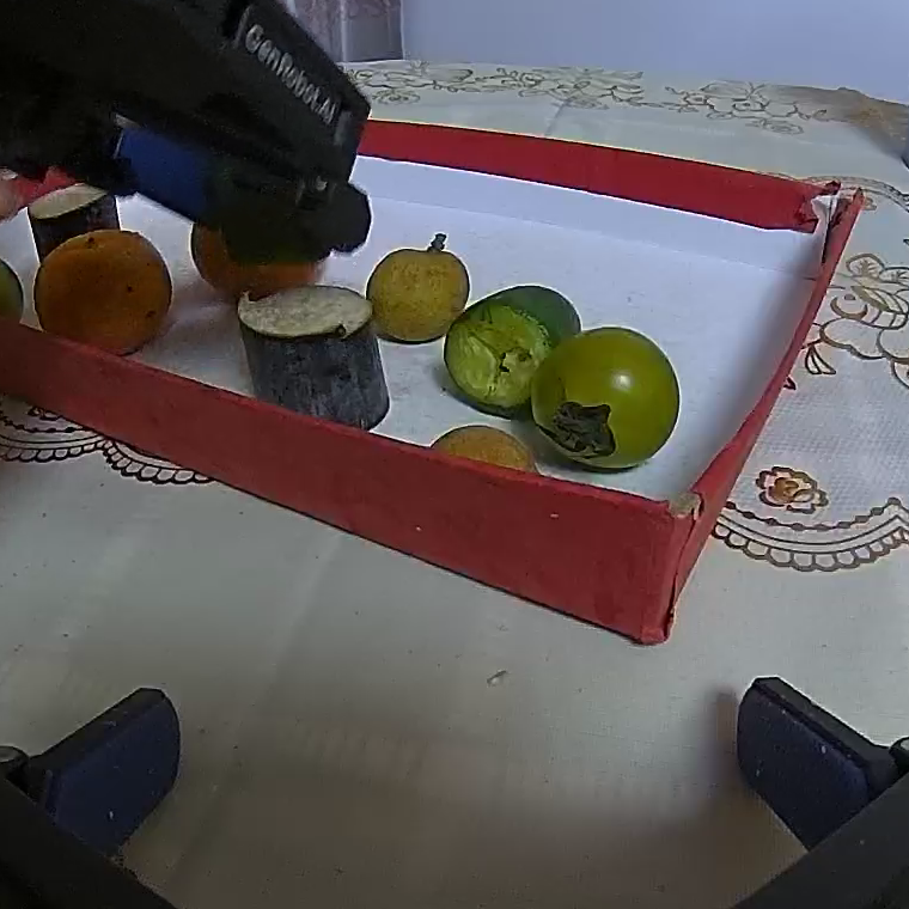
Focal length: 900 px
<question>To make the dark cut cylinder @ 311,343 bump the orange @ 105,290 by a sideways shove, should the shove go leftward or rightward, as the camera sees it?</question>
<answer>leftward</answer>
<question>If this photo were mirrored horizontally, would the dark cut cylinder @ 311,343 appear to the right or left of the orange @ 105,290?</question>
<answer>left</answer>
